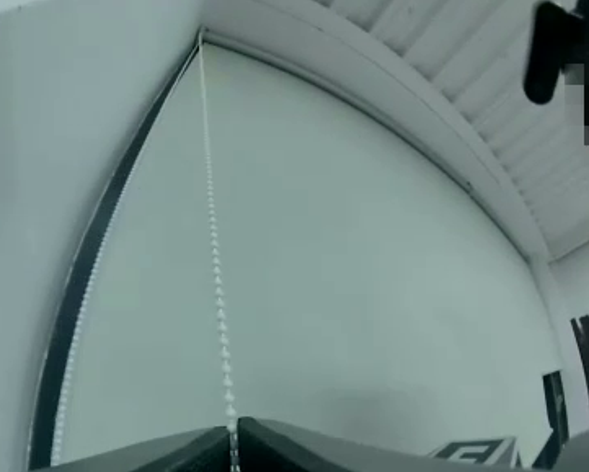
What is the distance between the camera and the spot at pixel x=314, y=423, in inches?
7.8 inches.

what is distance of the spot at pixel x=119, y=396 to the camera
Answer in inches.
5.0 inches.

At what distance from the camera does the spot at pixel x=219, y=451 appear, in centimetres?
6.5 centimetres.

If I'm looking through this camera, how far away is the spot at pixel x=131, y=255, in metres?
0.206 metres.

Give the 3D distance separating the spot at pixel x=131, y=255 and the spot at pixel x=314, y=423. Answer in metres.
0.249 metres.

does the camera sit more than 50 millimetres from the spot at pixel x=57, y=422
Yes.

